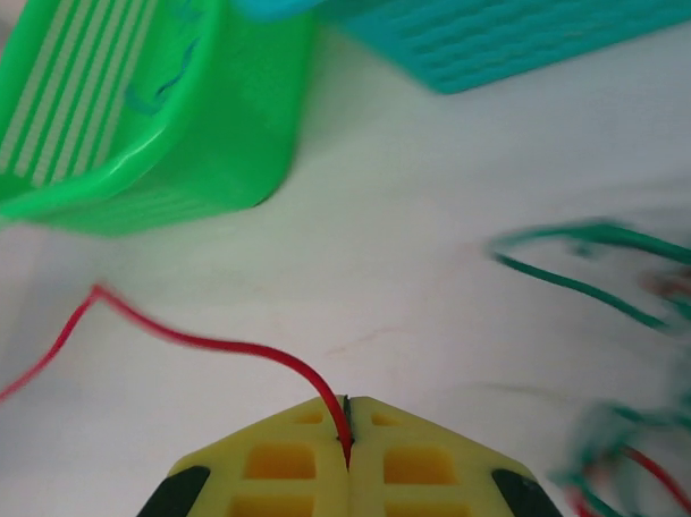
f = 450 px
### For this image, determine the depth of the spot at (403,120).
23.6 centimetres

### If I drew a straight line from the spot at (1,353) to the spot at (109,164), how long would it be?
32.8 centimetres

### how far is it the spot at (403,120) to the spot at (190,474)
20.9 centimetres

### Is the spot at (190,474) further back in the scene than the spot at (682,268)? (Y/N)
N

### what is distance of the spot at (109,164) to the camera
18.5 centimetres

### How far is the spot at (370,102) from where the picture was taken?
25.4 centimetres

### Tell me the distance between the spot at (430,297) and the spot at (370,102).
12.4 centimetres

